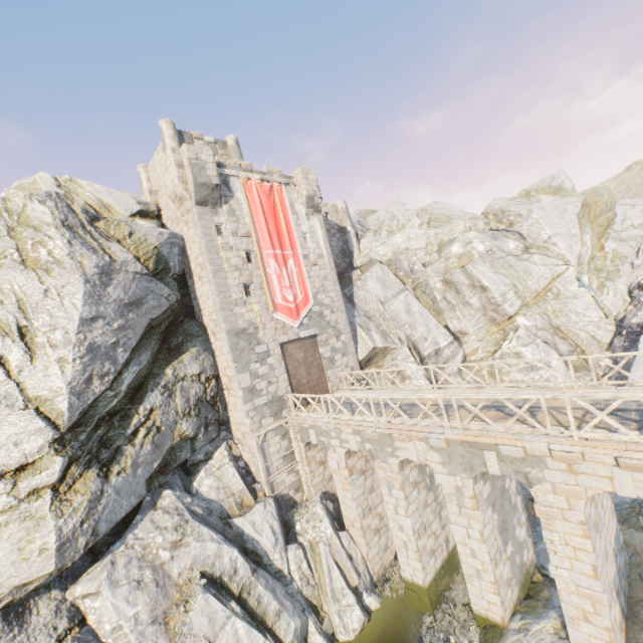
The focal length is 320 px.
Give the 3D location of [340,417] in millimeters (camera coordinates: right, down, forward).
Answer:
(873, 4507, 15102)

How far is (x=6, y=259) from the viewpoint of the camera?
12211 millimetres

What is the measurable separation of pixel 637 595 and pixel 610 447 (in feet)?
24.3

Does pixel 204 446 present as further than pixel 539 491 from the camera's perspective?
Yes

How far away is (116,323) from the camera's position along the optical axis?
13.2 meters

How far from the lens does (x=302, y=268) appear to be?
2022 cm

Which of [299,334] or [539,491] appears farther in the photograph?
[299,334]

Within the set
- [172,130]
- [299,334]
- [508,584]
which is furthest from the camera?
[172,130]

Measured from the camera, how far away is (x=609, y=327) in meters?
21.6

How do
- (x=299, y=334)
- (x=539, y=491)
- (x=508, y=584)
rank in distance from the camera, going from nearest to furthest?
1. (x=539, y=491)
2. (x=508, y=584)
3. (x=299, y=334)

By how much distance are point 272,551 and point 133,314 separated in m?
12.0

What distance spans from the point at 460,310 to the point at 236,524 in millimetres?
21322

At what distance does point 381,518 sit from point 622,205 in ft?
97.3

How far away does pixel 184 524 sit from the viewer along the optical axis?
12.6 metres

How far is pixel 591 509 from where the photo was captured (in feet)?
30.6

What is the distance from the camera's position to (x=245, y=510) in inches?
587

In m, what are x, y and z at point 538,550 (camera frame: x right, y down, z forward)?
(9.36, 9.89, 13.91)

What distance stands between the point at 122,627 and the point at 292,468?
8797 millimetres

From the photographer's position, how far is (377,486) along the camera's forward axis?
16.5 m

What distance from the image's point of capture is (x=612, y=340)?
21.2m

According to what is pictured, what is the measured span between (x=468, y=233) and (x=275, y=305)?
18665 millimetres

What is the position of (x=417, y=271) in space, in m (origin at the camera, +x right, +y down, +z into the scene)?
(8.37, -4.34, 28.05)
